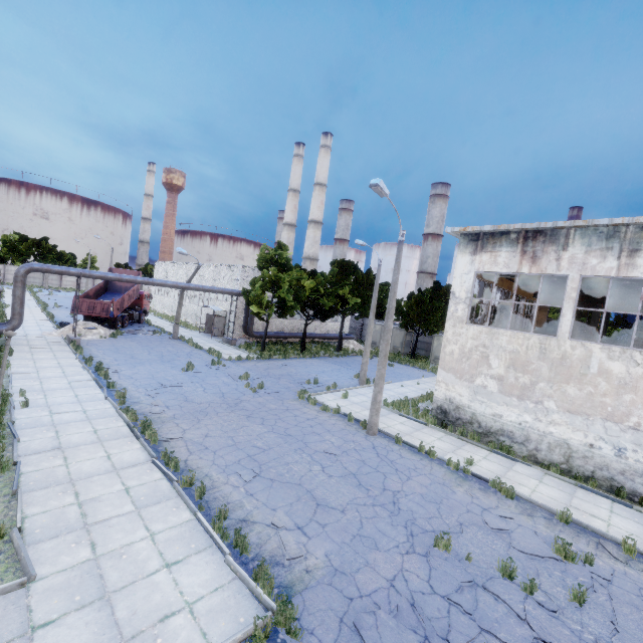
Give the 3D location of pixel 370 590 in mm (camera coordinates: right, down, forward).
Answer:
(977, 5391, 6449)

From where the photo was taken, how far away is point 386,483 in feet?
34.2

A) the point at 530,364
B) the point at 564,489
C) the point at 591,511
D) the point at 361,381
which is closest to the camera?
the point at 591,511

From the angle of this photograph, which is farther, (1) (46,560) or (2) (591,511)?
(2) (591,511)

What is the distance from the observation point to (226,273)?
115 feet

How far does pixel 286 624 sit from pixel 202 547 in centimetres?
254

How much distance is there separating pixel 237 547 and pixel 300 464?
13.2 ft

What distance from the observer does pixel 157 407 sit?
1391 cm

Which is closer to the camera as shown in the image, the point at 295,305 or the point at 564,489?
the point at 564,489

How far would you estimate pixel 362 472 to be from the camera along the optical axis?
35.8ft

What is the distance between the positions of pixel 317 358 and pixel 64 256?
241 ft

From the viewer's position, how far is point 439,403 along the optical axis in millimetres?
16625

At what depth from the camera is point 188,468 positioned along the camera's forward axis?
32.0 ft

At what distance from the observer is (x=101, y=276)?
22.9 meters

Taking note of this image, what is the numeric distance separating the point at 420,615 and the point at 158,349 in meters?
24.3

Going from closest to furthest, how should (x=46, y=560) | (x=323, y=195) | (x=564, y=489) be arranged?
(x=46, y=560) < (x=564, y=489) < (x=323, y=195)

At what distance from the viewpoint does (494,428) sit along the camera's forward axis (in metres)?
14.8

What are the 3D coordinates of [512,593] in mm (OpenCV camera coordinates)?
(4063, 5769, 6824)

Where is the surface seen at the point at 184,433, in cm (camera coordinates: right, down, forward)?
(-509, 416, 1194)

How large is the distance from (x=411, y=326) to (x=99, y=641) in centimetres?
3655

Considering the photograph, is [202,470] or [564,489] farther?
[564,489]

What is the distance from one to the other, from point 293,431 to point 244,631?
8257mm

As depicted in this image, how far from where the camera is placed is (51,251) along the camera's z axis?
67000 mm
